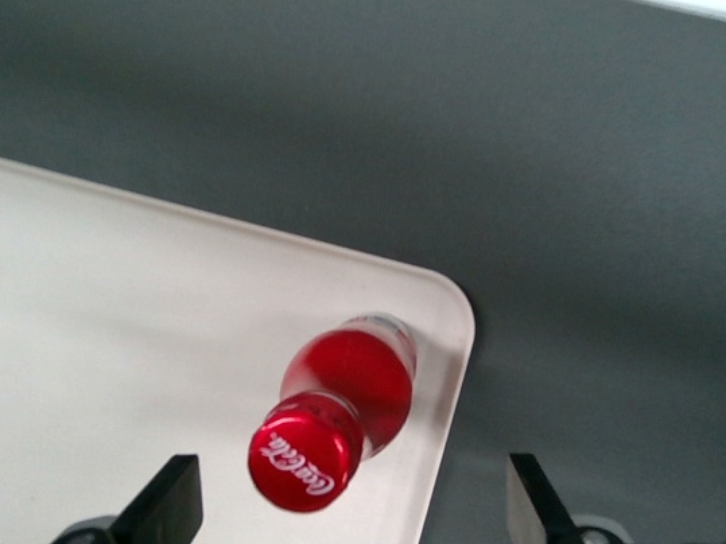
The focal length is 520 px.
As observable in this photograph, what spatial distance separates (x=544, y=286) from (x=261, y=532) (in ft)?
0.777

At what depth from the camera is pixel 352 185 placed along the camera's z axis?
331 mm

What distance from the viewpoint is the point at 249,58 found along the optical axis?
1.119ft

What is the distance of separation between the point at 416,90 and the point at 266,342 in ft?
0.611

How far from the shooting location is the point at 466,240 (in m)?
0.323

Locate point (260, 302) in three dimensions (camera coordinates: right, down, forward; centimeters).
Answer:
(-6.5, 1.9, 33.3)

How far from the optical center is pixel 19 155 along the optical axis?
0.353 metres

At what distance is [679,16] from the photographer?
316 millimetres

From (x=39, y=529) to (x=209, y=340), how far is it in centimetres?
17.0

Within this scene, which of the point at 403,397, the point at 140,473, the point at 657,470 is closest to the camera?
the point at 403,397

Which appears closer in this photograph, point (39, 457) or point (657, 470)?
point (657, 470)

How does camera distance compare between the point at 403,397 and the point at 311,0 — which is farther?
the point at 311,0

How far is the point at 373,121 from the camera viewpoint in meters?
0.332

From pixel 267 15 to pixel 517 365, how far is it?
0.903ft

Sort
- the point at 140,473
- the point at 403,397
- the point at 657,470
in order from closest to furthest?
the point at 403,397 → the point at 657,470 → the point at 140,473

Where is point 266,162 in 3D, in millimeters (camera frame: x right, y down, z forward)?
(-62, -70, 337)

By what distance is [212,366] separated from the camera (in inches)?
13.15

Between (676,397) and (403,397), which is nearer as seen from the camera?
(403,397)

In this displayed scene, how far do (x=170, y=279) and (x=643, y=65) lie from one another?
327 mm

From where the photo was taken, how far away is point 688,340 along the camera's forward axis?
1.009ft

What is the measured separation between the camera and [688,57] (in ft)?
1.033

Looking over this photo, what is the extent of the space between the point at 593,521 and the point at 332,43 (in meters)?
0.314

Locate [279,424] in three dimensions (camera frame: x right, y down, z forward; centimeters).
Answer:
(-2.4, 4.4, 14.9)
